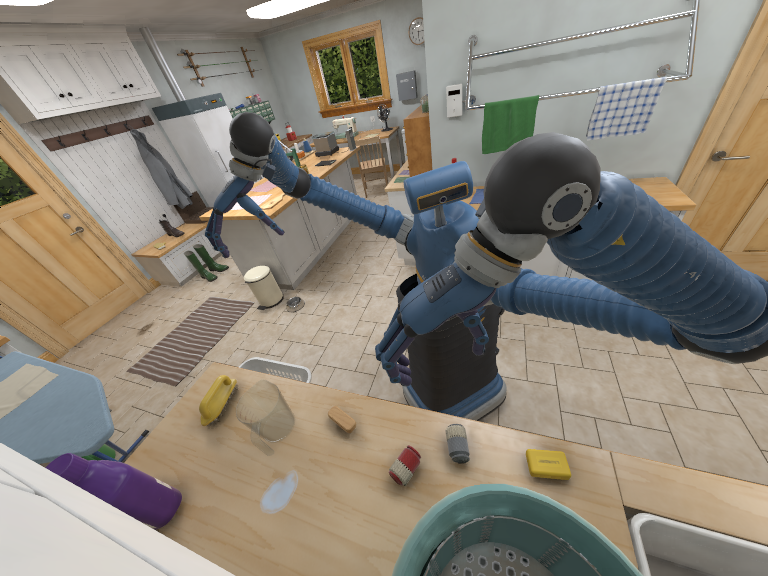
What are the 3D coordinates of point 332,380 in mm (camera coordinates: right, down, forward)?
(-376, 676, 2048)

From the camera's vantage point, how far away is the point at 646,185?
1771 millimetres

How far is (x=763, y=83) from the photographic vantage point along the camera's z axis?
1.474 m

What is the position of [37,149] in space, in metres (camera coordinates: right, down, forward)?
(-3.183, -1.272, 2.576)

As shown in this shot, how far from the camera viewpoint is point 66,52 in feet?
8.128

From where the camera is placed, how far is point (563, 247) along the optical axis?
0.842ft

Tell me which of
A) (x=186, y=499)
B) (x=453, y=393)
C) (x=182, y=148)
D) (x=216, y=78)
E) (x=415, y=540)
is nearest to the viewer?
(x=415, y=540)

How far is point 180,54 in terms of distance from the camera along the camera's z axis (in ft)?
11.814

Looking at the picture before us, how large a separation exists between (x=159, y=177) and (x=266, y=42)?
3.300m

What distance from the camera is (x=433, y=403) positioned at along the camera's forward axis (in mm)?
1467

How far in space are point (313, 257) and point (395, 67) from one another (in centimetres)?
355.5

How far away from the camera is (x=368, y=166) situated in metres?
4.442

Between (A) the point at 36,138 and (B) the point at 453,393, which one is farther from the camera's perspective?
(A) the point at 36,138

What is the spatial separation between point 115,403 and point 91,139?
2.684m

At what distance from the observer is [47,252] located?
268.0 centimetres

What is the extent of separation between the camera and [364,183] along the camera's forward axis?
4.577 metres

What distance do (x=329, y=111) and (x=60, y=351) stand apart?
5.069 metres

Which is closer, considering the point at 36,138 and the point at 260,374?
the point at 260,374

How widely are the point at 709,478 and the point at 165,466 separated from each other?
136.0 centimetres

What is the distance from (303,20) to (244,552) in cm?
621.3

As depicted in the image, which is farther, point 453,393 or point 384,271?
point 384,271

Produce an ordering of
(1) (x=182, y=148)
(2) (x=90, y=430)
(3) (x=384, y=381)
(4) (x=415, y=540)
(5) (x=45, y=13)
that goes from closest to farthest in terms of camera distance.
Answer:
(4) (x=415, y=540) → (2) (x=90, y=430) → (3) (x=384, y=381) → (5) (x=45, y=13) → (1) (x=182, y=148)

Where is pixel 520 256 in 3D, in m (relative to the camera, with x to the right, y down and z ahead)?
(0.117, -0.027, 0.240)
